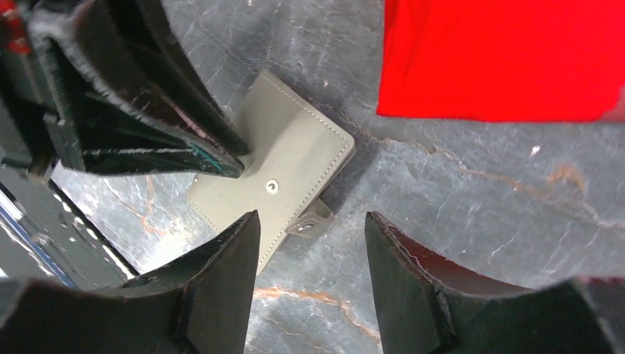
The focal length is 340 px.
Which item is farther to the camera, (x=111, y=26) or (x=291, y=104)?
(x=291, y=104)

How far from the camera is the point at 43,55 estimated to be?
0.10 meters

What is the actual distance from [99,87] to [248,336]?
0.687 ft

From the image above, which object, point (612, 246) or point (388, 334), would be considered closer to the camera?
point (388, 334)

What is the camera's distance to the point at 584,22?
158mm

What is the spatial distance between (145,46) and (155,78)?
0.053 feet

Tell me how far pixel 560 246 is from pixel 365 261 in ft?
0.36

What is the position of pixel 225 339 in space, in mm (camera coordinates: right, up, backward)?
(-25, -46, -95)

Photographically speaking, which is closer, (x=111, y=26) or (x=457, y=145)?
(x=111, y=26)

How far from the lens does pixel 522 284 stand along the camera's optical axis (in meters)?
0.19

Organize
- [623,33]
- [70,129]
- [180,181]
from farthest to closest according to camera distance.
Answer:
[180,181]
[623,33]
[70,129]

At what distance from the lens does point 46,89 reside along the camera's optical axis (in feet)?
0.38

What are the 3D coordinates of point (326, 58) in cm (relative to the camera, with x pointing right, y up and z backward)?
(0.8, 7.2, -20.6)

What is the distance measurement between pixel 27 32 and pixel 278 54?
13.7 centimetres

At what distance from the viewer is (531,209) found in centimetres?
18.4

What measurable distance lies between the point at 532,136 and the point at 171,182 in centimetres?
23.8

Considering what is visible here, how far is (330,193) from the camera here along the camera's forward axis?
0.715ft

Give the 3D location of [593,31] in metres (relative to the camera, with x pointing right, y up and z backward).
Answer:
(0.133, 0.069, -0.158)

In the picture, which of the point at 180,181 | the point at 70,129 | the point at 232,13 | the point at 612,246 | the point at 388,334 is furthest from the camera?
the point at 180,181

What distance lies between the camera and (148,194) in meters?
0.26

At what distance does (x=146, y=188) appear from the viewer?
26.3cm

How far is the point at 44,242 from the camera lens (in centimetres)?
30.7

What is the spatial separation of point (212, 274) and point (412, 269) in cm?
5.0
